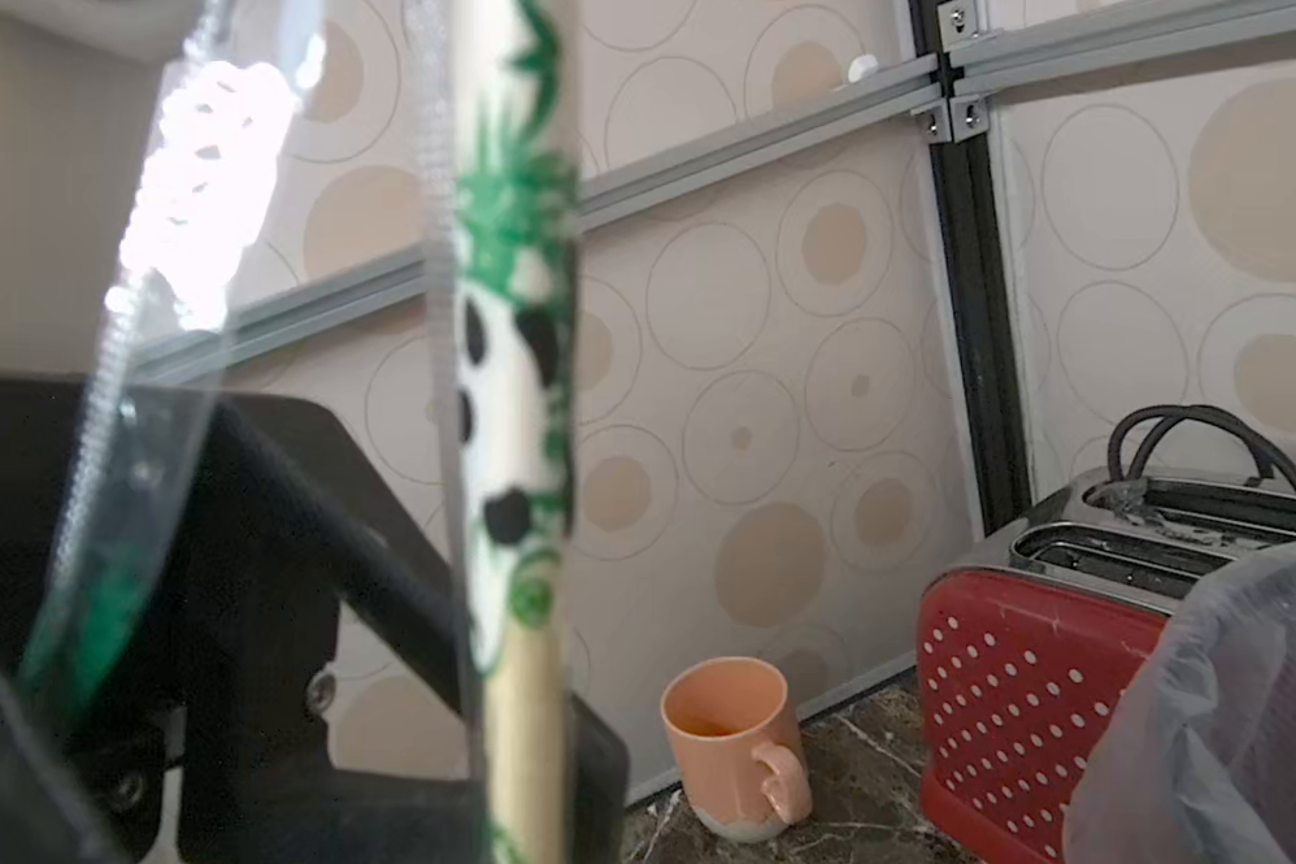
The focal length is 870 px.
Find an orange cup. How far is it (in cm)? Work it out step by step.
Pixel: (742, 776)
Opposite edges: (680, 764), (799, 734)
Size in the image = sqrt((799 - 680)**2 + (764 - 734)**2) = 123 px
Real size ~ 8.2 cm
Depth = focal length * real size / size in the image = 870 * 8.2 / 123 = 58.0 cm
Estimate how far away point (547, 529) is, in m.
0.06
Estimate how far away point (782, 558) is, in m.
0.74
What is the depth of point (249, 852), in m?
0.13
